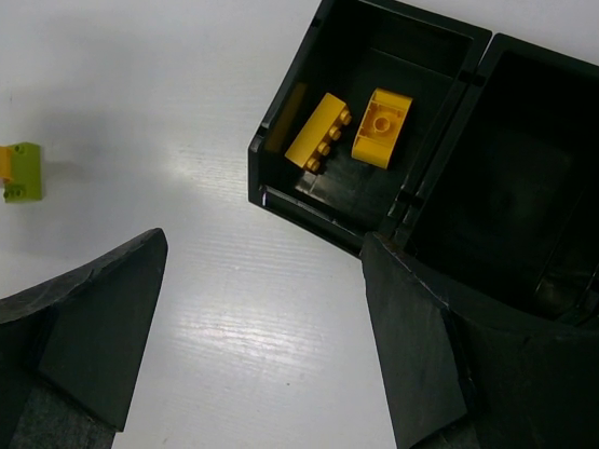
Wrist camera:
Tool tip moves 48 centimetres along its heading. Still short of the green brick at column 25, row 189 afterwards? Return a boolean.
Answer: False
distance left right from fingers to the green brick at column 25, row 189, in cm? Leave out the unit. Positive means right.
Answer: -26.3
